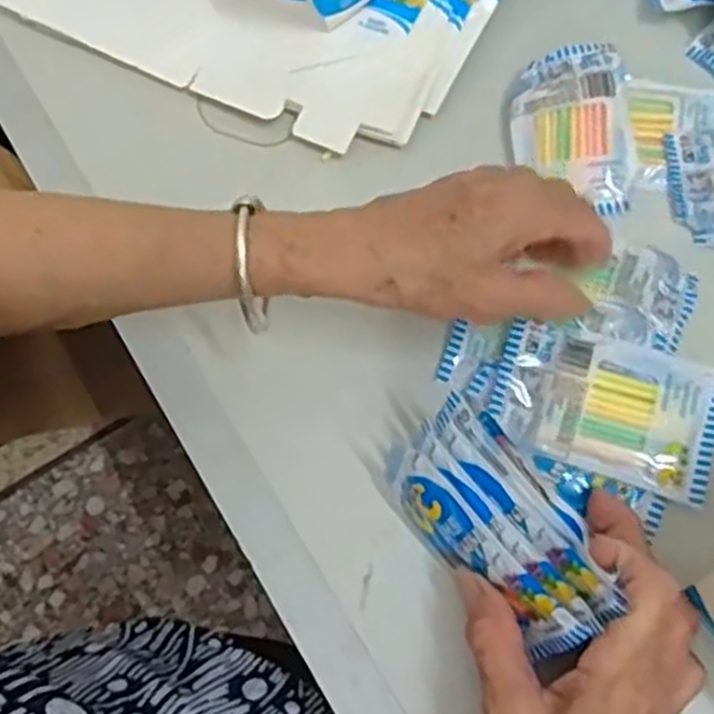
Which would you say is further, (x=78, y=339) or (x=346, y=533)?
(x=78, y=339)

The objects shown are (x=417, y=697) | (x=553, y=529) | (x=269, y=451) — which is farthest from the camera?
(x=269, y=451)

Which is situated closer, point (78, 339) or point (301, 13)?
point (301, 13)

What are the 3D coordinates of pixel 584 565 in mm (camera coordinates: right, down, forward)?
(87, 79, 321)

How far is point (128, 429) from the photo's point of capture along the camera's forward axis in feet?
3.602

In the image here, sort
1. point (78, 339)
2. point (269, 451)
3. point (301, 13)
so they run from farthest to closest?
1. point (78, 339)
2. point (301, 13)
3. point (269, 451)

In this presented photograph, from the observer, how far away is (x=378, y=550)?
0.389 meters

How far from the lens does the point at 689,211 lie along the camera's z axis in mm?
434

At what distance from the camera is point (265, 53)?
0.480 meters

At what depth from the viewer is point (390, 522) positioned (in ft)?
1.296

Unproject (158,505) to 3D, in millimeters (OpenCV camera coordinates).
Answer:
(-246, 184, 1061)

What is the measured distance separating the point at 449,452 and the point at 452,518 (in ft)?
0.086

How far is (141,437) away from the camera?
1.093 m

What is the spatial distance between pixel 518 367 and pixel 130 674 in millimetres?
244

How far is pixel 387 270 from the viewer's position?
1.074ft

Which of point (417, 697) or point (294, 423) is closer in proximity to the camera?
point (417, 697)

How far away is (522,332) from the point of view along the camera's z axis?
0.401 metres

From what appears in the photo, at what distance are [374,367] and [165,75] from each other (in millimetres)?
216

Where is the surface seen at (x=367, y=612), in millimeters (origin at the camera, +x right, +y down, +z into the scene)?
(5, 113, 377)

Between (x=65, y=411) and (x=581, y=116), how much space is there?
2.019ft

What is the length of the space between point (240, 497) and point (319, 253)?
0.449ft

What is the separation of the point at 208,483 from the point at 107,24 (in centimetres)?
28.5

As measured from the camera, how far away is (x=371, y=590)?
1.250 feet
